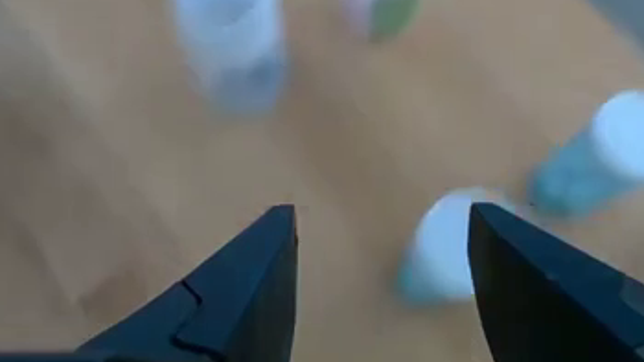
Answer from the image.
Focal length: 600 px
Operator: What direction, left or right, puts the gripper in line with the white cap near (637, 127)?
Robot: Right
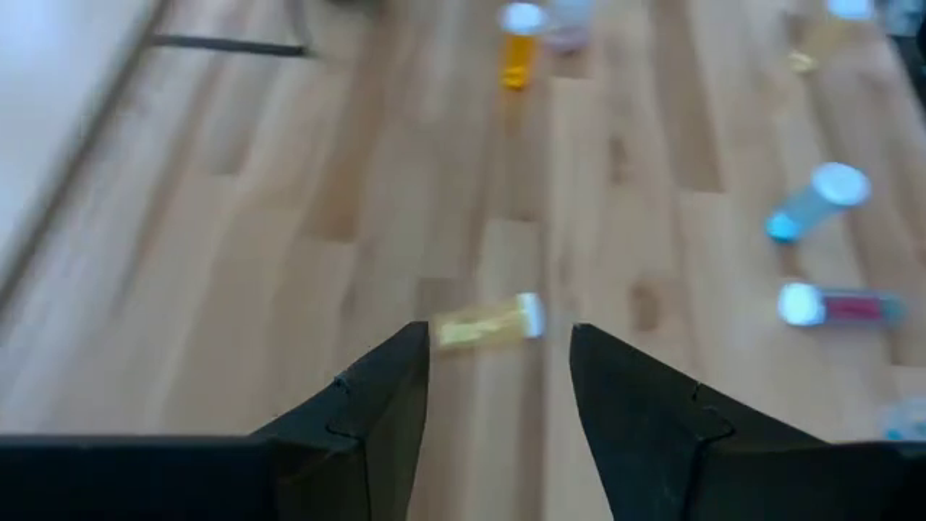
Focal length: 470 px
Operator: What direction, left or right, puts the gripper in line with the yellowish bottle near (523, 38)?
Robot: Right
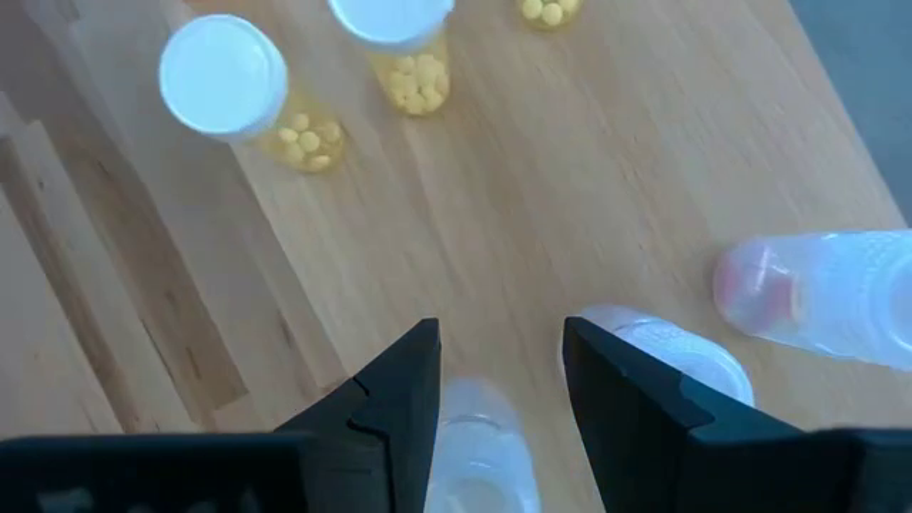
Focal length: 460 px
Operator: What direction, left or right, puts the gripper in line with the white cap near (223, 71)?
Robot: Left
